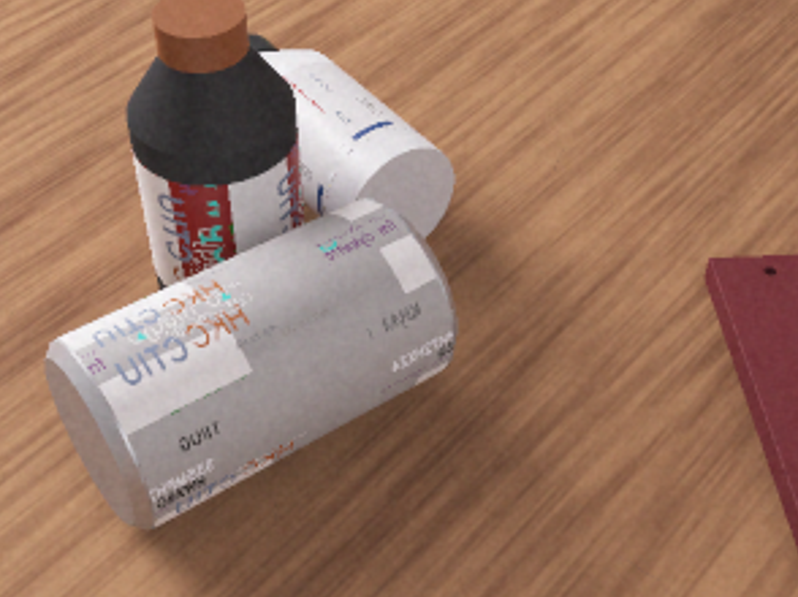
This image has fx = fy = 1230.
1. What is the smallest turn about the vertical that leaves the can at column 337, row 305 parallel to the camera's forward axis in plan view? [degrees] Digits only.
54
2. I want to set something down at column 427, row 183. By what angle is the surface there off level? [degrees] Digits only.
90
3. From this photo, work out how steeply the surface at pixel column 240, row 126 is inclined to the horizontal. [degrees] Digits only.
56
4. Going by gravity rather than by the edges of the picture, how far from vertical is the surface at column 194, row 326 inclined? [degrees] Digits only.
81
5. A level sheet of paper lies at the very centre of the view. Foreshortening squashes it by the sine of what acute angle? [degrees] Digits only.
44
